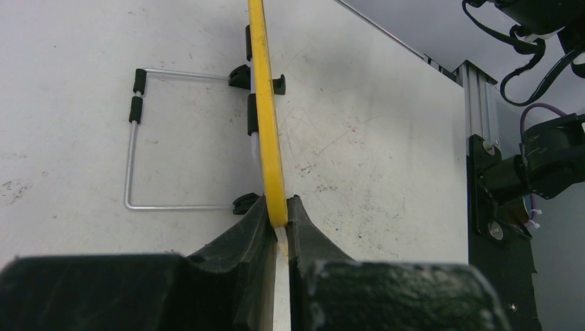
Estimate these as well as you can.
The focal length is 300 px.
the surface at x=122, y=174 range from camera (centimeters) ... 27.3
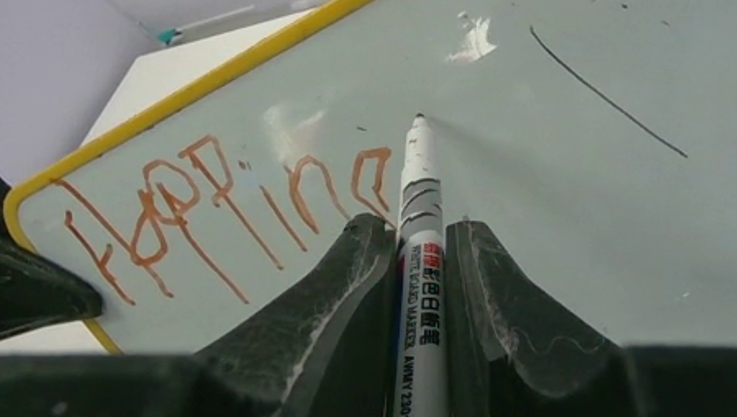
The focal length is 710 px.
the surface at x=549, y=282 range from camera (centimeters) ... 22.3
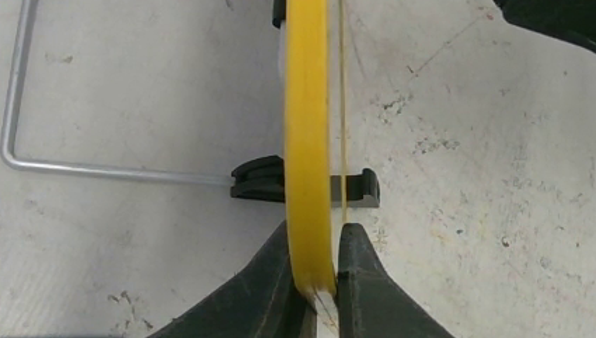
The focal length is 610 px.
the surface at x=212, y=276 range from camera (centimeters) ... 27.6
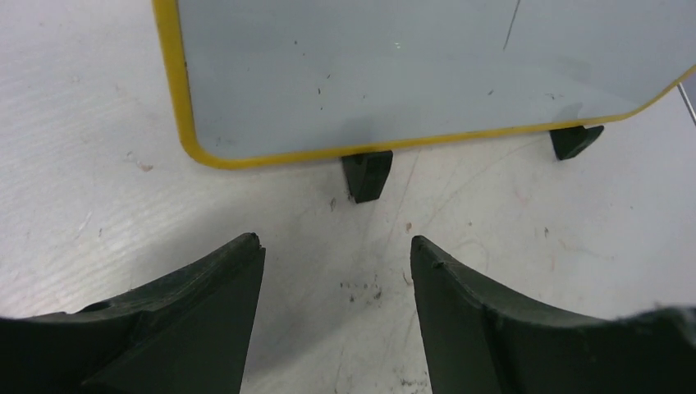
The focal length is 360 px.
the surface at x=453, y=263 range from camera (centimeters) ... 11.5
